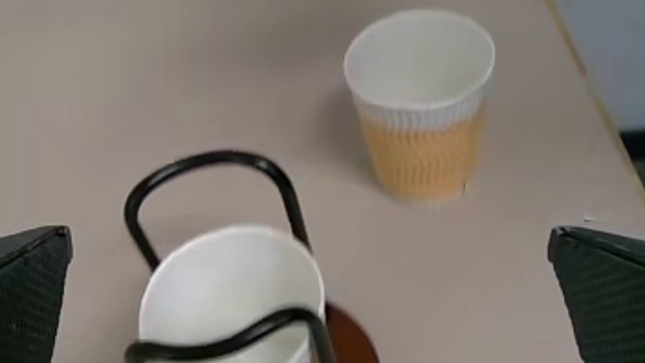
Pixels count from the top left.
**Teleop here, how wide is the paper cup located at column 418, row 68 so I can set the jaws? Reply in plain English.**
For the paper cup located at column 418, row 68, the width is 5.7 centimeters.

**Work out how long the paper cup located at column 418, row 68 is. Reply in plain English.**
In real life, the paper cup located at column 418, row 68 is about 9.7 centimeters long.

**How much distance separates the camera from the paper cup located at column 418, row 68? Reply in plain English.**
Measured from the camera, the paper cup located at column 418, row 68 is 37.7 centimeters away.

